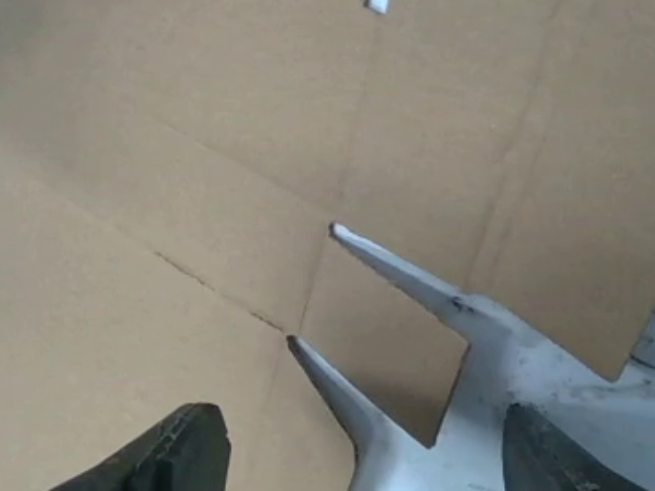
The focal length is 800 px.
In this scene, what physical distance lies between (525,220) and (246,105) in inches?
2.44

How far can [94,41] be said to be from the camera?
18.4 centimetres

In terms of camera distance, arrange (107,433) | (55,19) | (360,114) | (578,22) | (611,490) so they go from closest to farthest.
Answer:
(611,490) < (578,22) < (360,114) < (55,19) < (107,433)

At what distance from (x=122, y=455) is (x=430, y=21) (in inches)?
3.31

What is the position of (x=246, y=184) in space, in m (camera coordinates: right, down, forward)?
(-0.016, -0.012, 0.170)

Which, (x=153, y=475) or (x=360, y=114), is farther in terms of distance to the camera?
(x=360, y=114)

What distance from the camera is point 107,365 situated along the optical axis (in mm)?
220

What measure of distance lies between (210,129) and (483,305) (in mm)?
69

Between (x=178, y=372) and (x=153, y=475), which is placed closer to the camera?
(x=153, y=475)

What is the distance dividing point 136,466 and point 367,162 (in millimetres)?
70

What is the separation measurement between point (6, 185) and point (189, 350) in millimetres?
71

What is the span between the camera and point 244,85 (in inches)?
6.39

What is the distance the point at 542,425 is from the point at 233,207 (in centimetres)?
8.3

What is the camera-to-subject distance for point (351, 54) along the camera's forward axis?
145 mm

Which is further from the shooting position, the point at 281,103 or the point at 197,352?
the point at 197,352

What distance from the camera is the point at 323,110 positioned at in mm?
153

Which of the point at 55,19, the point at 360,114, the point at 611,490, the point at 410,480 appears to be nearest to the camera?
the point at 611,490

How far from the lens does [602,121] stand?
12.2 cm

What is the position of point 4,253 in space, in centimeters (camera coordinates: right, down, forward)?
(-9.0, 0.3, 23.2)

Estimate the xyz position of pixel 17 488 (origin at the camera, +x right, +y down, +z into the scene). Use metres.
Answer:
(-0.106, 0.083, 0.273)

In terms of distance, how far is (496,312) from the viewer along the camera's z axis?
0.144 metres

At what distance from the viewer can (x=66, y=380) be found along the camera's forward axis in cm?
23.4

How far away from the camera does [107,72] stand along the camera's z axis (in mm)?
185
